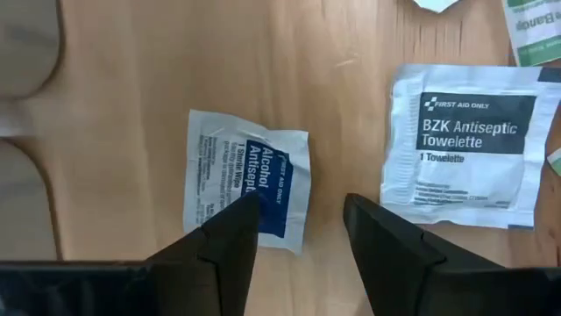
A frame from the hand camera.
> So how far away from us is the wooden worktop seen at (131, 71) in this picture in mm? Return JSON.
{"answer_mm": 106}
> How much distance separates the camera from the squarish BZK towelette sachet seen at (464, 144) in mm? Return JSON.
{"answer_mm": 96}
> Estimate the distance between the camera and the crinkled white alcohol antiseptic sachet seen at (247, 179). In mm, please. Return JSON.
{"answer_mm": 104}
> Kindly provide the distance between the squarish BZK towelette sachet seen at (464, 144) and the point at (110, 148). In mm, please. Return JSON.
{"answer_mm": 130}
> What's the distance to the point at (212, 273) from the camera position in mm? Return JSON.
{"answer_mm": 53}
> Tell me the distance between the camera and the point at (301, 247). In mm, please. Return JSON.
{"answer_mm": 109}
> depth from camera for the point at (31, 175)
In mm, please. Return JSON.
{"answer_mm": 113}
